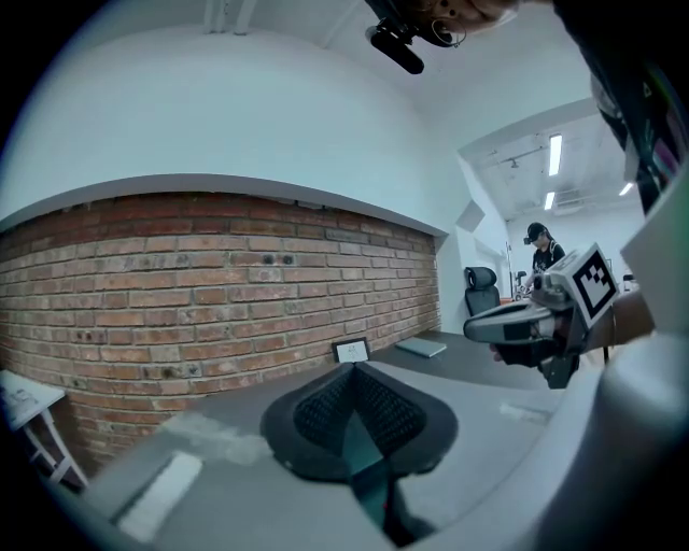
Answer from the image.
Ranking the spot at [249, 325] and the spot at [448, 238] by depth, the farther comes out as the spot at [448, 238].
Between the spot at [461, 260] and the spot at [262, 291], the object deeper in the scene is the spot at [461, 260].
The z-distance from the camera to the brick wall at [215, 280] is 42.2 centimeters.
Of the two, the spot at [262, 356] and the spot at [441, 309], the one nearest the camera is the spot at [262, 356].
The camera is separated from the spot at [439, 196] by 98.2 centimeters.
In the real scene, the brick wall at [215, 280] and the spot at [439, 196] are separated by 133.6 centimeters, point to point.
